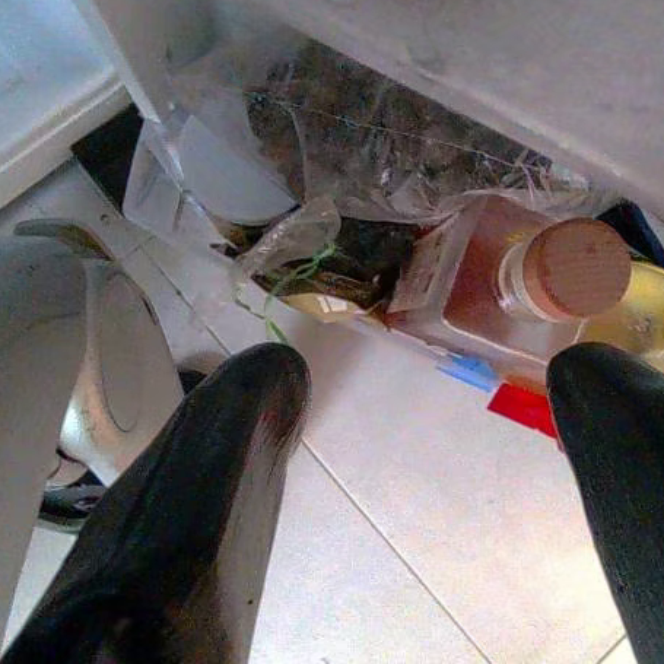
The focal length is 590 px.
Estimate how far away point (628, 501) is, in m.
0.07
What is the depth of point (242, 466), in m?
0.07
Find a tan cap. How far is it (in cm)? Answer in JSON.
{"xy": [575, 263], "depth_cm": 18.6}
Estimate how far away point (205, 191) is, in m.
0.35
